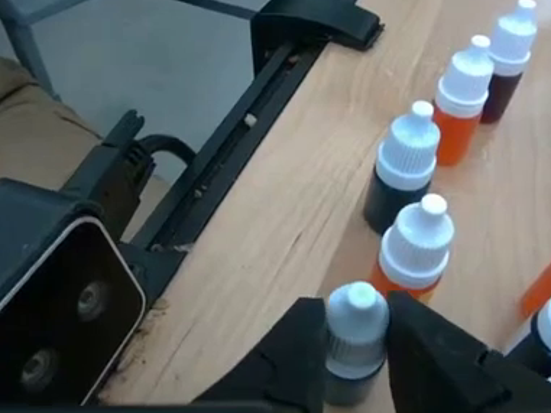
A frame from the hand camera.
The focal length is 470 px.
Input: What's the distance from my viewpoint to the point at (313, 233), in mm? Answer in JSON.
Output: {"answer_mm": 161}
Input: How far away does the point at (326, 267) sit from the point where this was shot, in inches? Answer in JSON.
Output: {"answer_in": 6.0}
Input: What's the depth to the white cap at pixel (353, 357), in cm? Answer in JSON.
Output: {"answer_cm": 9.9}
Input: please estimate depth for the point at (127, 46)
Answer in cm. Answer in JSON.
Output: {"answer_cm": 161.9}
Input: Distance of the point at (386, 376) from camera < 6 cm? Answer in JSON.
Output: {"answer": false}
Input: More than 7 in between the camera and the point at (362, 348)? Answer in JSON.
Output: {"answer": false}
